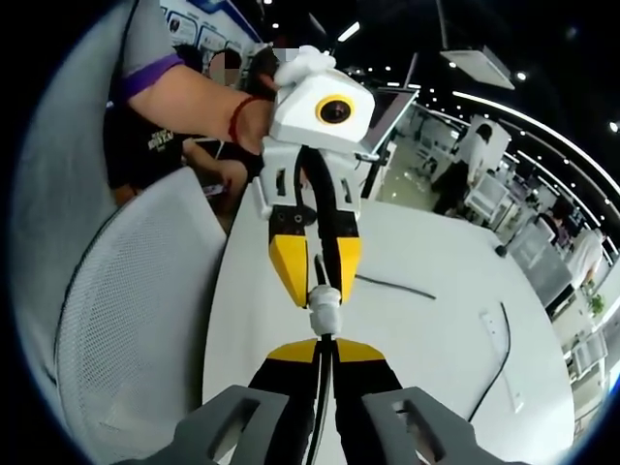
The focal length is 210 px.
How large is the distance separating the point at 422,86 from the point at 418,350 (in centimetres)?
600.6

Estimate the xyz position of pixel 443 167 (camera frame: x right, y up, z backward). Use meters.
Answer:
(2.425, 1.436, -3.295)

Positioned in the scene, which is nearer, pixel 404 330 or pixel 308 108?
pixel 308 108

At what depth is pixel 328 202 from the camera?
16.1 cm

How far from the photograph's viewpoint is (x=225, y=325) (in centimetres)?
25.8

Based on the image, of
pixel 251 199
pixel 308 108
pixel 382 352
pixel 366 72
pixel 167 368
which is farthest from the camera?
pixel 366 72

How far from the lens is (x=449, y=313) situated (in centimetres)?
36.2

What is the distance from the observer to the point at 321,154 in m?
0.17

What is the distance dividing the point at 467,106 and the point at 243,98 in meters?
5.93

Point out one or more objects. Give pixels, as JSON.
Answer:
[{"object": "black cable", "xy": [325, 379]}]

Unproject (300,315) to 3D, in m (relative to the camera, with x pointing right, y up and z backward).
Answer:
(-0.027, -0.115, -0.303)

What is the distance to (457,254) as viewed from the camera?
0.55 m

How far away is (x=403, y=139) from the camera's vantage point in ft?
14.87

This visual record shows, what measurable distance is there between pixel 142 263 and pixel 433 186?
4.06 metres

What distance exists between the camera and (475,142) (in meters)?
2.05

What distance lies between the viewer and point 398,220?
23.60 inches

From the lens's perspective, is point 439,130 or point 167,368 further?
point 439,130

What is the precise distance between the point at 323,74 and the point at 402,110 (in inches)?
19.05
